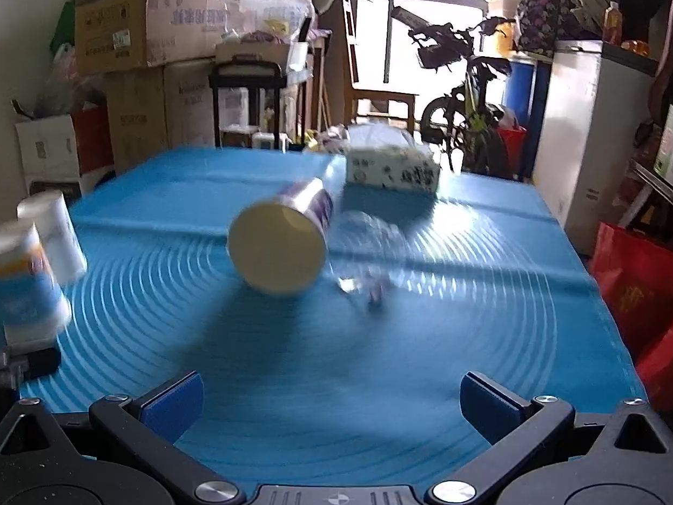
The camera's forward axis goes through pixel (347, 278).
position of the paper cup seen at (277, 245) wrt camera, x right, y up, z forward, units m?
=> [-0.048, 0.029, 0.306]
